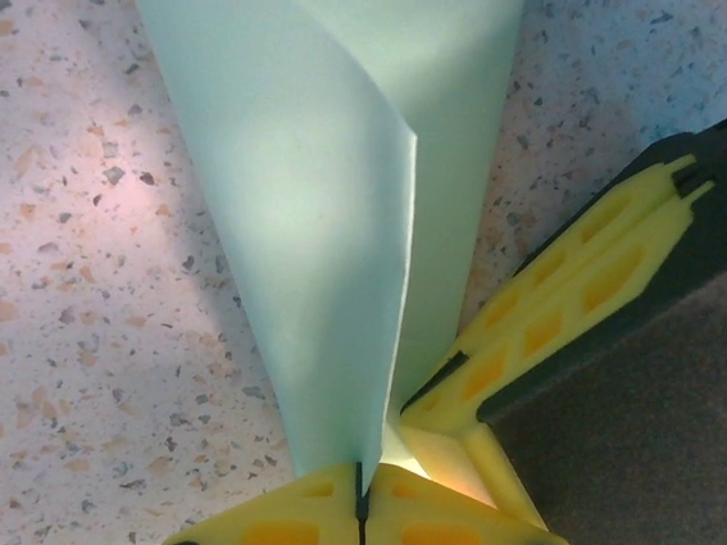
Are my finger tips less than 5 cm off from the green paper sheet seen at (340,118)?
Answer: Nope.
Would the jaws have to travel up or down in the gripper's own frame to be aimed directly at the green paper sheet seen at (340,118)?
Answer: Up.
